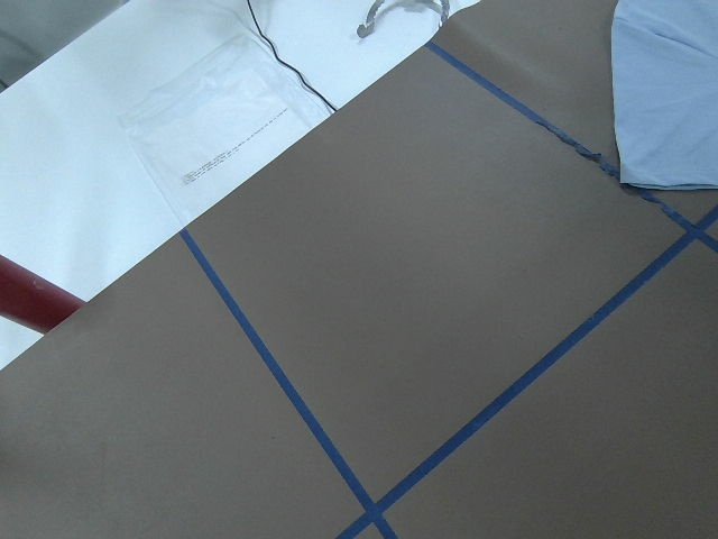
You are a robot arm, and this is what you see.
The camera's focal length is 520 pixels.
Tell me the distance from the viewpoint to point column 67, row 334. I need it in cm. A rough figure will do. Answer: 62cm
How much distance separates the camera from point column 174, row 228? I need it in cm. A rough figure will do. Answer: 80cm
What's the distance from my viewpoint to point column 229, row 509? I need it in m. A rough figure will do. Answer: 0.49m
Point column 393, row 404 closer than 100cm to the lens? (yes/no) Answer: yes
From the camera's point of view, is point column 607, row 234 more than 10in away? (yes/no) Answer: yes
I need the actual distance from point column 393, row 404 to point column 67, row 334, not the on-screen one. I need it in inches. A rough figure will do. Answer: 16in
